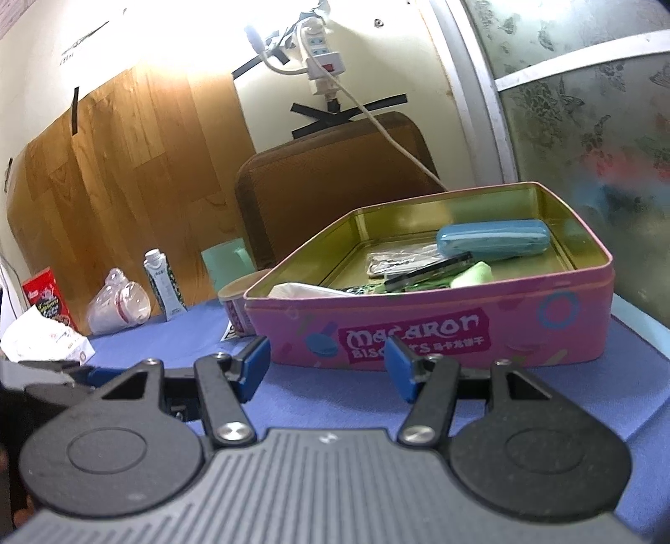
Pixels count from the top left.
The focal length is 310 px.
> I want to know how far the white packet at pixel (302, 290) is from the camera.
24.2 centimetres.
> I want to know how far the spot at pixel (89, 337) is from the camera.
56.0 centimetres.
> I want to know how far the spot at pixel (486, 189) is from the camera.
40.9 centimetres.
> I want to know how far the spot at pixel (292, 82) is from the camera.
51.9 centimetres.
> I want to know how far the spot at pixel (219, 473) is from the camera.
4.4 centimetres.
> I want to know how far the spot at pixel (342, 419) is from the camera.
19.5 centimetres.
